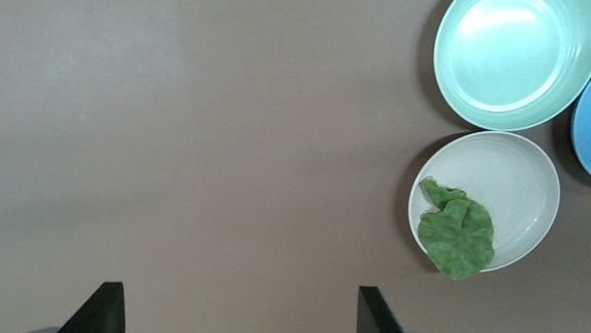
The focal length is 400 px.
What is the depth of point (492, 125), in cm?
49.6
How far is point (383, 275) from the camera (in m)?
0.573
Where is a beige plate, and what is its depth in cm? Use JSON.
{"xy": [515, 177], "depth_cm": 53.0}
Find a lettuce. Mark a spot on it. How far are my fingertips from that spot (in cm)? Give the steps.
Where the fingertips would meet: pixel (241, 305), depth ≈ 16.4 cm
Lettuce: pixel (455, 236), depth ≈ 53.7 cm
Ahead = object depth - fingertip depth = 53.7 - 16.4 = 37.3 cm
Right of the fingertips ≈ 26.7 cm
Down from the fingertips ≈ 4.8 cm
Straight-line distance = sqrt(ahead^2 + right^2 + down^2) = sqrt(37.3^2 + 26.7^2 + 4.8^2) = 46.1 cm
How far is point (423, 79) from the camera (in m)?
0.506
